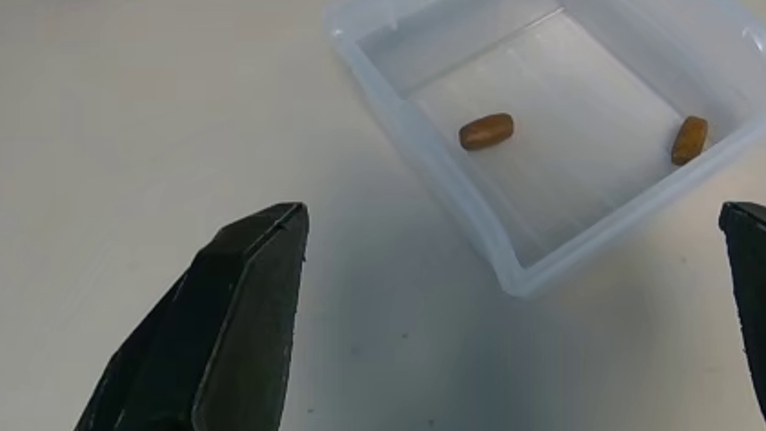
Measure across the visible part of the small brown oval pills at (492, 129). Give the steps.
Actual size ≈ 1.8 cm
Opposite edges: (461, 140), (513, 123)
Size in the image = √((513 − 461)² + (140 − 123)²) = 55 px
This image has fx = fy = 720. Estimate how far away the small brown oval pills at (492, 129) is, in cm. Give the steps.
Depth = focal length × actual size ÷ size in the image = 720 × 1.8 ÷ 55 = 23.6 cm
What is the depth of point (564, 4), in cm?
27.8
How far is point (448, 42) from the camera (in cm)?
26.3
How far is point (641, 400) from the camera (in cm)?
18.8
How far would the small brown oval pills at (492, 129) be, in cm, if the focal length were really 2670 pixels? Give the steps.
Depth = focal length × actual size ÷ size in the image = 2670 × 1.8 ÷ 55 = 87.4 cm
